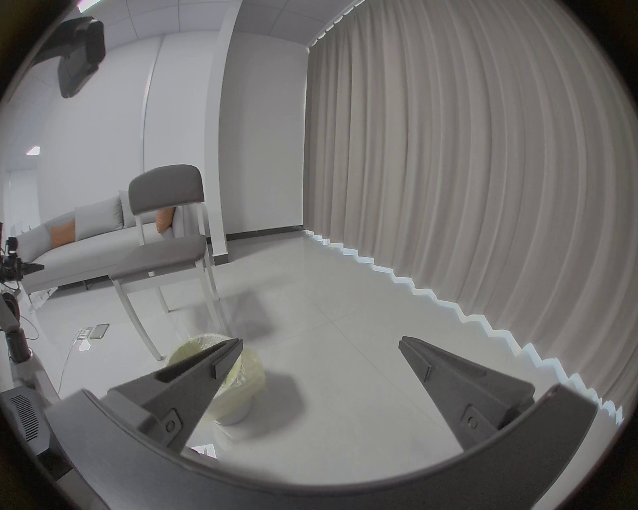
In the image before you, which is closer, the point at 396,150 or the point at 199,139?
the point at 396,150

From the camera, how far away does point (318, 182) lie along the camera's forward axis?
2034mm

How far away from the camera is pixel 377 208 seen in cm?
139.8

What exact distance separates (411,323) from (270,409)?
30.90 inches

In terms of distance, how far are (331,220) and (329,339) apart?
1.38 metres

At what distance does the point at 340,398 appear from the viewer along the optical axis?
0.49 meters

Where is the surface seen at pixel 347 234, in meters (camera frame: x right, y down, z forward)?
(0.291, -0.216, 1.744)

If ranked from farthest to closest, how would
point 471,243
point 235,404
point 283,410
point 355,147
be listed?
point 355,147, point 471,243, point 283,410, point 235,404

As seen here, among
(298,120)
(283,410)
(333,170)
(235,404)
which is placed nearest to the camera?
(235,404)

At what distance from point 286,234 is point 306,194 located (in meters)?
0.64

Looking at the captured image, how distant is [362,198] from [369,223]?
0.841ft

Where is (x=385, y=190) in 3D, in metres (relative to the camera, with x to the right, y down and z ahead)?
(0.513, -0.498, 1.222)

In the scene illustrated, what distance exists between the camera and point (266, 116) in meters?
1.81

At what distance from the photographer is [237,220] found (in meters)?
2.09

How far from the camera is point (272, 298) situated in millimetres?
1035

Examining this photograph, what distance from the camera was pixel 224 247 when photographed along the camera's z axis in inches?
56.92

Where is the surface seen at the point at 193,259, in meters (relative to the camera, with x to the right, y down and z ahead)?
(-0.430, 0.013, 0.514)

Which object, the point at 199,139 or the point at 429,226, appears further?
the point at 199,139

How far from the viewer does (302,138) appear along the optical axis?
2142 mm

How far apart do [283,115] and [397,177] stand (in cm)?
184.3

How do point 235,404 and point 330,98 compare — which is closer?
point 235,404

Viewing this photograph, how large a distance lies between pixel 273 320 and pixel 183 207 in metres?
1.12

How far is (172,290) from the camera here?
3.387 ft
